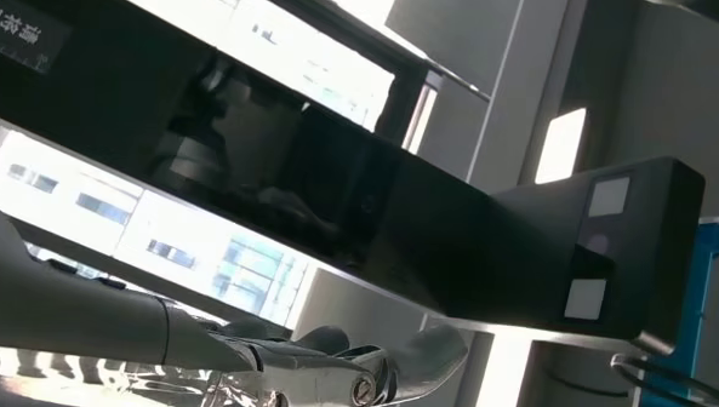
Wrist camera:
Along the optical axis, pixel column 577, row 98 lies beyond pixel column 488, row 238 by 2.964 m.
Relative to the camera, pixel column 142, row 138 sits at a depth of 0.435 m.
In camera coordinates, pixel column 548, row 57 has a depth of 3.762 m.
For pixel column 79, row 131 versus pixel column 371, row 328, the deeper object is pixel column 371, row 328.
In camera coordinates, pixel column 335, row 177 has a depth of 0.518 m.
